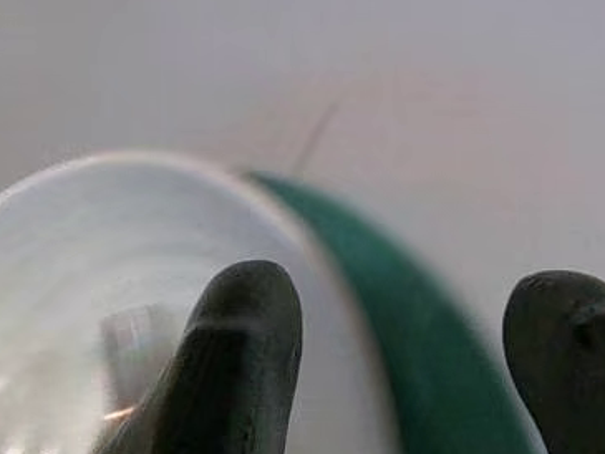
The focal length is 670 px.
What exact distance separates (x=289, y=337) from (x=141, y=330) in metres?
0.100

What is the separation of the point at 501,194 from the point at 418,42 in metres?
0.061

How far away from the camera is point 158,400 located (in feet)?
0.226

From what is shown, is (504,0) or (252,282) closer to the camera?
(252,282)

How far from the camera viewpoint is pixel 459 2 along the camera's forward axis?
204 mm

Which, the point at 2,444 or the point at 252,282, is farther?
the point at 2,444

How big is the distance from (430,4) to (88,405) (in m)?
0.155

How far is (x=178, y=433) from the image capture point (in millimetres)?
64

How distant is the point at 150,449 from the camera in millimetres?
63

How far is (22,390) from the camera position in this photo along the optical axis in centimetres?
18.9

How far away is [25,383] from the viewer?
0.619ft

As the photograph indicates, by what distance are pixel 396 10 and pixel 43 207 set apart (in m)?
0.122

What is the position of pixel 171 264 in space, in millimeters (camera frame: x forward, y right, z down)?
(176, -33, 10)

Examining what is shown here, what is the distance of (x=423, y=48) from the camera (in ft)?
0.669

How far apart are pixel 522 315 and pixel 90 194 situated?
11.8 centimetres

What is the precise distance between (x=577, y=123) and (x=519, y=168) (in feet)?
0.062

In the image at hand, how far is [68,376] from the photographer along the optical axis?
18.7 cm

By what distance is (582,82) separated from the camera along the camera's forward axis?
6.90 inches

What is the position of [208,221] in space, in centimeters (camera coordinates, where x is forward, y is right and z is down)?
(16.9, -2.3, -0.1)

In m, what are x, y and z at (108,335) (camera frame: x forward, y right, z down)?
(0.184, -0.052, 0.029)
